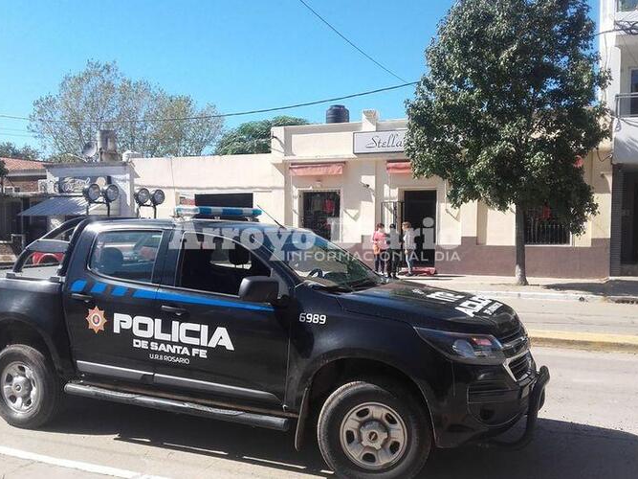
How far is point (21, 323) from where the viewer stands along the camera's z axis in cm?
479

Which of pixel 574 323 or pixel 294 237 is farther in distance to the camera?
pixel 574 323

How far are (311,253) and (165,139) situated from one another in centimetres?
3723

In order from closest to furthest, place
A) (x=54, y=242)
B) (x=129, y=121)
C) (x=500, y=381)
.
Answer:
(x=500, y=381), (x=54, y=242), (x=129, y=121)

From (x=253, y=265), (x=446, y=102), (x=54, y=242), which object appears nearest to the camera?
(x=253, y=265)

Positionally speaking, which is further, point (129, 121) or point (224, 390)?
point (129, 121)

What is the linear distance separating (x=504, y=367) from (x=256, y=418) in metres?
1.67

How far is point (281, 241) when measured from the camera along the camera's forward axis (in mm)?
4592

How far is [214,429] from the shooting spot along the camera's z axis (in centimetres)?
485

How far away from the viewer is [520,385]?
3.74 m

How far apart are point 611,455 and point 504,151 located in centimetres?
1026

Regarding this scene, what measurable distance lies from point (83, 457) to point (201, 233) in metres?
1.87

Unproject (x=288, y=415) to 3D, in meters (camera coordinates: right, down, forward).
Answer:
(-0.21, 1.19, 3.92)

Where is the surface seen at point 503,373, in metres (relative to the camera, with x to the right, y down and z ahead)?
(1.16, 0.84, 3.63)

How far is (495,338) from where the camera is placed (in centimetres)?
370

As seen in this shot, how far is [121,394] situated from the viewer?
444cm

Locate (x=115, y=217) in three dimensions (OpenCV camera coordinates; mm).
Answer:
(-1799, -190, 5080)

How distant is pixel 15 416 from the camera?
4.88 metres

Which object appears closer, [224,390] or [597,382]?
[224,390]

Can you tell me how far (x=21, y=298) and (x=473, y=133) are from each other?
39.2 ft

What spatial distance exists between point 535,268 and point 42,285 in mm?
15569

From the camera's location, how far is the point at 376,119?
19.0 meters

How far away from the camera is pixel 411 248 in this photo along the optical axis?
17835 mm
